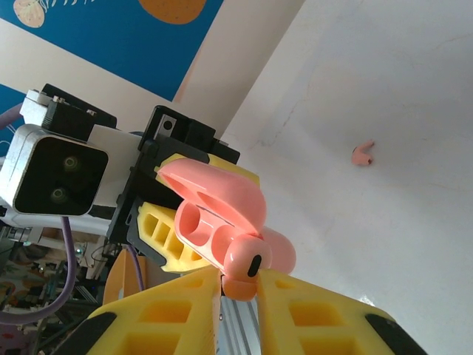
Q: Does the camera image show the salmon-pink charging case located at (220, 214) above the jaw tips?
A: yes
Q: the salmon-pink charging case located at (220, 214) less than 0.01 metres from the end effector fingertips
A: no
